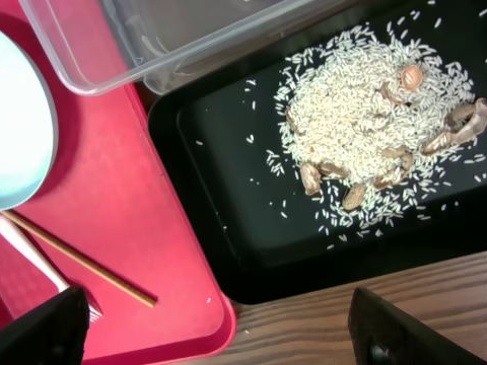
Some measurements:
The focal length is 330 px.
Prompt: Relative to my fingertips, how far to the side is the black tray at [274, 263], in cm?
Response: right by 5.1

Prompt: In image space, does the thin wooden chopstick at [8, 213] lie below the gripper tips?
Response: no

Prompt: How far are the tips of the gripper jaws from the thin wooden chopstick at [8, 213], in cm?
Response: 33.9

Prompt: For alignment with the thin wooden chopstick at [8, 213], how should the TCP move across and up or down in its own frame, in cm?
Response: left by 22.5, down by 10.4

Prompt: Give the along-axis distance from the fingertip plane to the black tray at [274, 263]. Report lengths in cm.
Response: 17.3

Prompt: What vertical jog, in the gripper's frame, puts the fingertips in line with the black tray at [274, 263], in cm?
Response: down by 12.2

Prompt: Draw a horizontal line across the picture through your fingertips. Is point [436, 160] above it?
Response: yes

